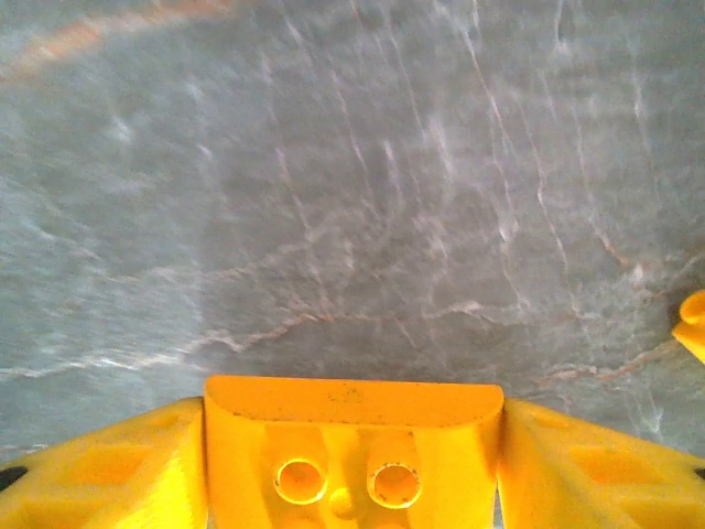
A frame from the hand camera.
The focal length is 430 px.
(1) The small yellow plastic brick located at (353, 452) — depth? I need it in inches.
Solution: Approximately 3.1 in.
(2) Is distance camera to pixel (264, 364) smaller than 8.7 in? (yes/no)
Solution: yes
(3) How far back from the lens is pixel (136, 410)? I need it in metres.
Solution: 0.118 m or so.
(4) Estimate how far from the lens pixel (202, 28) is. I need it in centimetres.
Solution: 10.5 cm, roughly.
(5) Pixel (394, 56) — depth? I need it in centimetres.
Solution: It's about 10.4 cm away.
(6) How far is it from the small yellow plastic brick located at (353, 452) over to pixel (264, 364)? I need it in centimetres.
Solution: About 4.4 cm apart.
